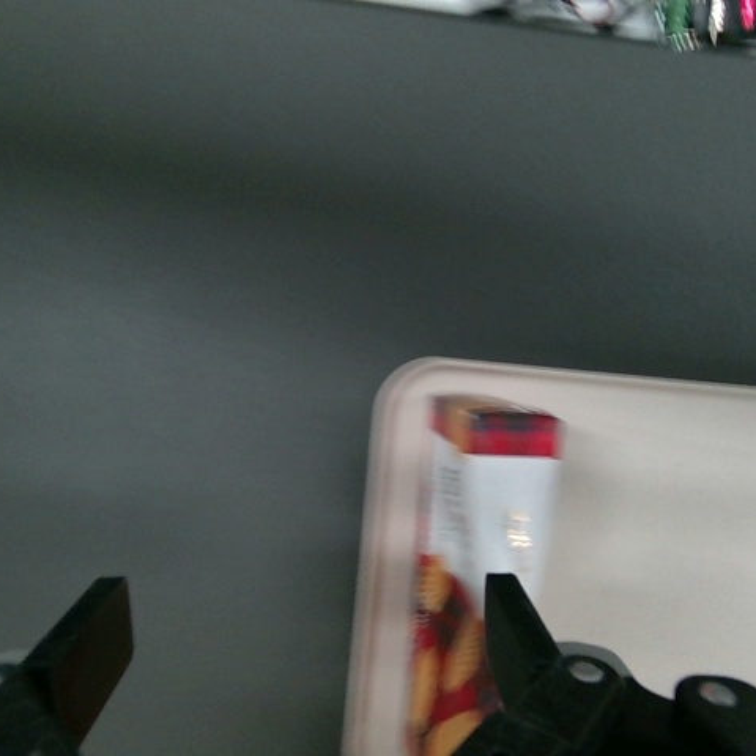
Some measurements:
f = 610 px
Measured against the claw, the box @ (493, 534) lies right.
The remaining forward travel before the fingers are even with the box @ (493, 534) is 10 cm.
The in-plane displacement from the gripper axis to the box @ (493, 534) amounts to 8 cm to the right and 3 cm down.
